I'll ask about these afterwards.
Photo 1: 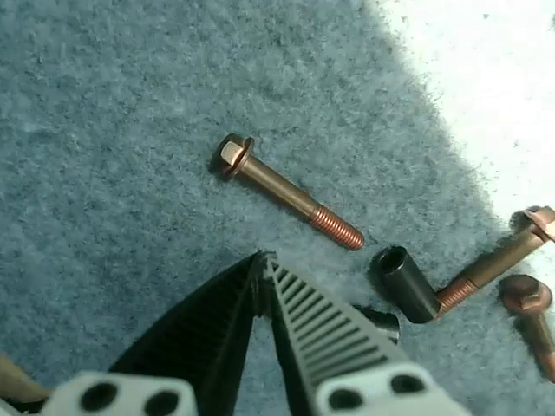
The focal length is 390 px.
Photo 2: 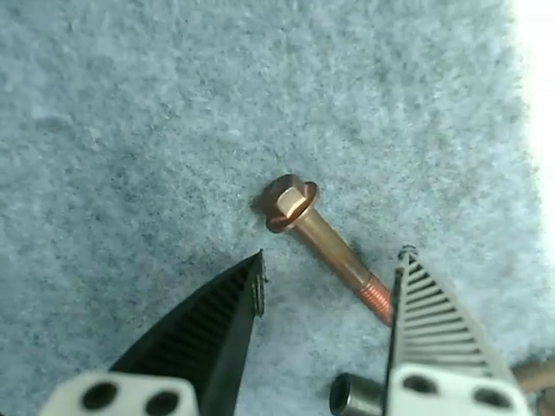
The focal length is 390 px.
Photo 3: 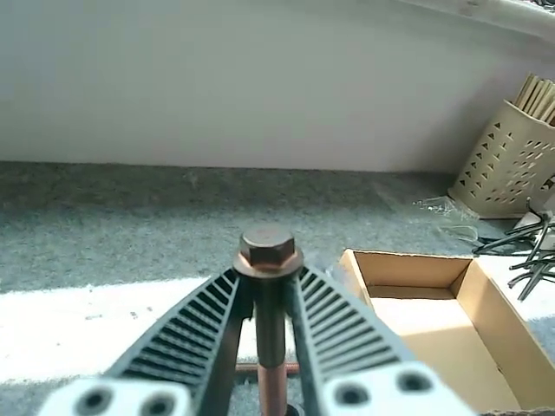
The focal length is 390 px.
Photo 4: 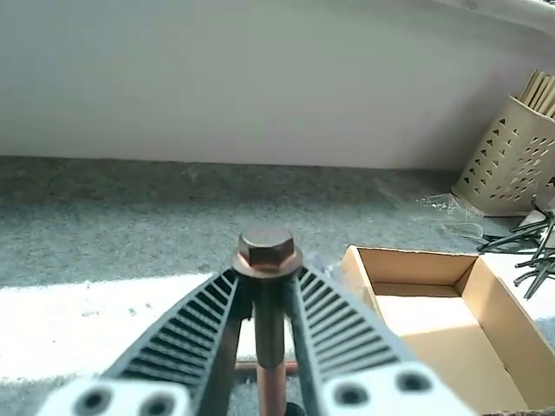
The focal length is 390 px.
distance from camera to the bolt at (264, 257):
11.1cm
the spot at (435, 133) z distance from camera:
59.1cm
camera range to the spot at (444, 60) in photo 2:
11.2cm
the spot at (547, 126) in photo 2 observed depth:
11.9cm
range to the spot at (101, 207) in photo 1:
16.9cm
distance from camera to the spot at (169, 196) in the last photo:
43.1cm
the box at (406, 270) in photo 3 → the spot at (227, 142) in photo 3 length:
26.2cm
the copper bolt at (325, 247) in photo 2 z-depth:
12.8cm
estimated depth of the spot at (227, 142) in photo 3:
49.6cm
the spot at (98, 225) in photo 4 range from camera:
37.1cm
